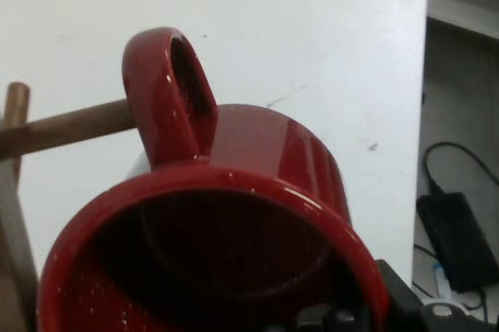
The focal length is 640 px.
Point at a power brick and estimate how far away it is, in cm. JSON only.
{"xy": [456, 237], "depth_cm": 115.6}
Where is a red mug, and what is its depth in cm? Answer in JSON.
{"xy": [228, 274], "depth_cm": 23.5}
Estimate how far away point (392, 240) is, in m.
0.538
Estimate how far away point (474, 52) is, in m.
1.464
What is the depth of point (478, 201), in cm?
124.4
